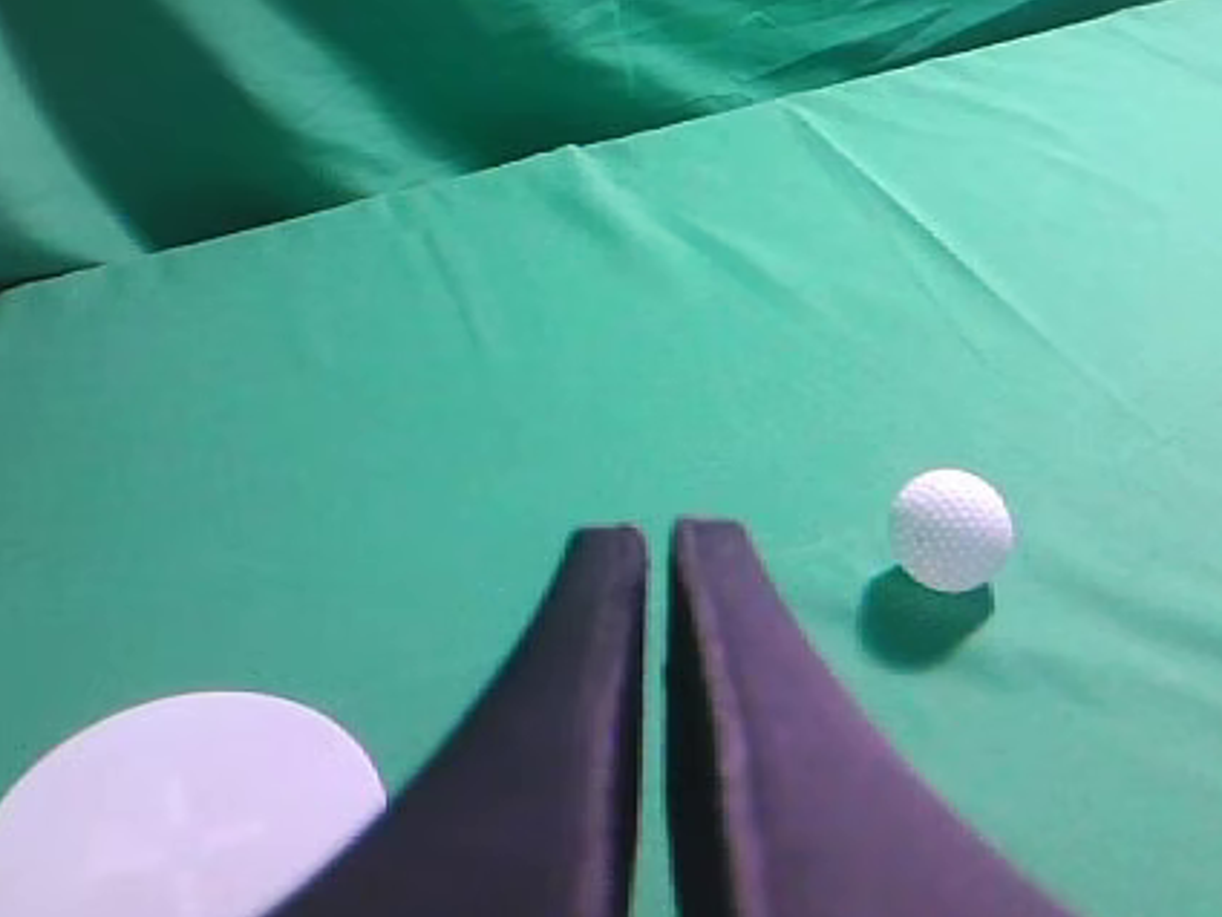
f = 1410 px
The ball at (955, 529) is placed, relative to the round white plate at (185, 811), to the right in this shot.
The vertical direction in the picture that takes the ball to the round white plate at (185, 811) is down.
